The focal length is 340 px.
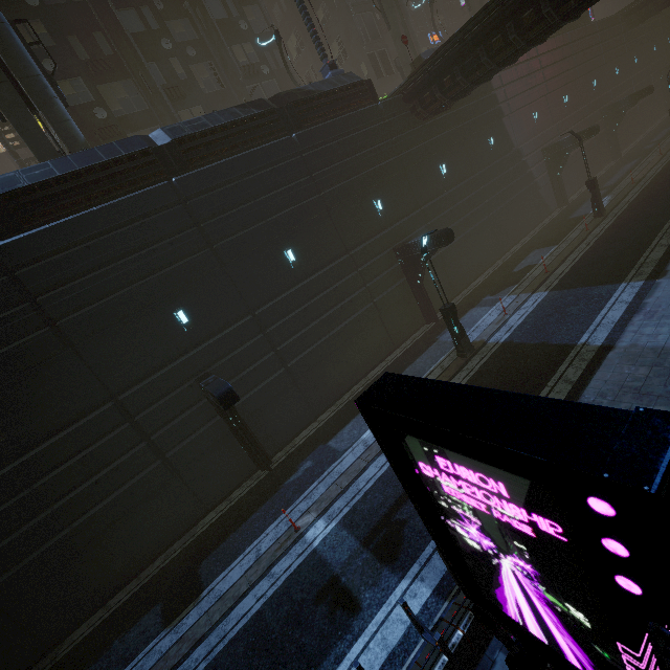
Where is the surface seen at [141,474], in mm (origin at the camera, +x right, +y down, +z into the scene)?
(-7176, 5192, 12445)

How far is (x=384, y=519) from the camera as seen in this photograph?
9.38 m

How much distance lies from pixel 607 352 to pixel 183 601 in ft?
50.9

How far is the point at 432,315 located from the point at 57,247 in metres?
17.1

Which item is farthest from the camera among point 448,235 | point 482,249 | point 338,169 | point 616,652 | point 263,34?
point 263,34

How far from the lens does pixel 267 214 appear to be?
14.8 m

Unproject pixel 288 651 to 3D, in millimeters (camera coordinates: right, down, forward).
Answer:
(-1051, 7145, 7559)

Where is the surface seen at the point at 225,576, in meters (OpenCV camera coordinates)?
(-3.39, 7.47, 10.38)

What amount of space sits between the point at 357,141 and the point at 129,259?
1234 centimetres

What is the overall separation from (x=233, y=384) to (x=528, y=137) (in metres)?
28.2

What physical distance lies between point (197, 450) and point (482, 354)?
1240 centimetres

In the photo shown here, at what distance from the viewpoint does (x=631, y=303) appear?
12.5 meters

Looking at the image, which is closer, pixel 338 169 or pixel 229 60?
pixel 338 169

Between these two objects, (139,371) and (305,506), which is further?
(139,371)

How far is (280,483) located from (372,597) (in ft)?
20.6

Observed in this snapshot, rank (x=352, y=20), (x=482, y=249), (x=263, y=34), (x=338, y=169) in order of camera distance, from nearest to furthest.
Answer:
(x=338, y=169)
(x=482, y=249)
(x=263, y=34)
(x=352, y=20)

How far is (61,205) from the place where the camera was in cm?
1172

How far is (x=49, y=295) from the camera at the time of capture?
11.0 meters

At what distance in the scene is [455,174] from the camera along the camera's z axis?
21.5 metres

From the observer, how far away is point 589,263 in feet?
54.9

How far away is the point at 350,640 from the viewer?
23.5 ft

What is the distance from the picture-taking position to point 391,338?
18.9m
